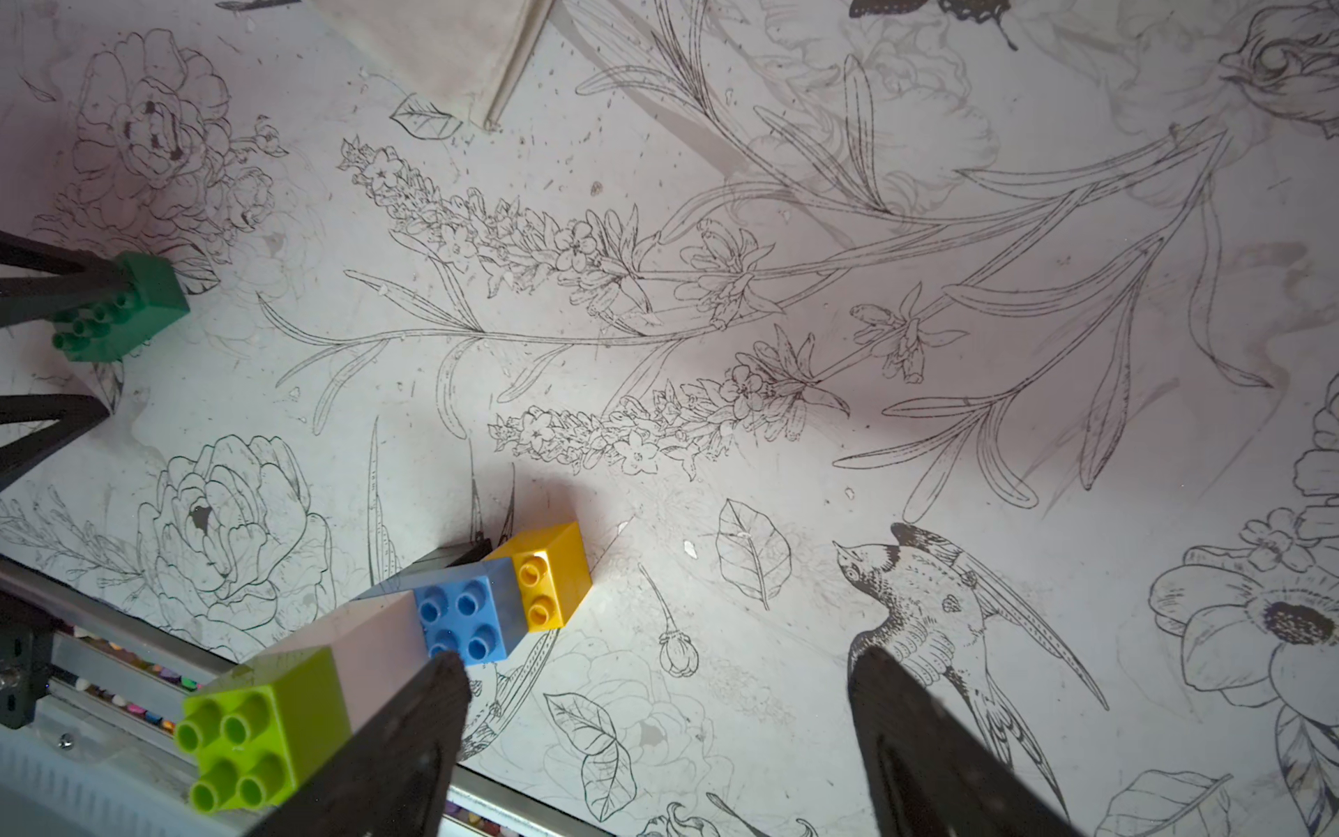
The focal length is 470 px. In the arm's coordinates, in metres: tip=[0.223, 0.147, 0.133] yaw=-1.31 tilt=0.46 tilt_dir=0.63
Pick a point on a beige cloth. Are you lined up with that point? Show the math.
Beige cloth: pixel (457, 47)
Where the gripper would land: (709, 516)
Offset right in the picture: about -0.118 m
Offset up in the picture: about 0.204 m
Picture right, in the arm's axes = (cos(yaw), sin(yaw)) = (cos(-1.31), sin(-1.31)) = (0.258, -0.966)
Picture up, in the arm's axes = (-sin(yaw), cos(yaw)) = (0.966, 0.258)
Move = offset right * picture right + offset up * picture up = -0.118 * (0.258, -0.966) + 0.204 * (0.966, 0.258) = (0.167, 0.167) m
New position = tip + move = (0.223, 0.147) + (0.167, 0.167) = (0.390, 0.314) m
Distance to move = sqrt(0.167^2 + 0.167^2) = 0.236 m
Lined up (within 0.02 m)? 0.236 >= 0.02, so no
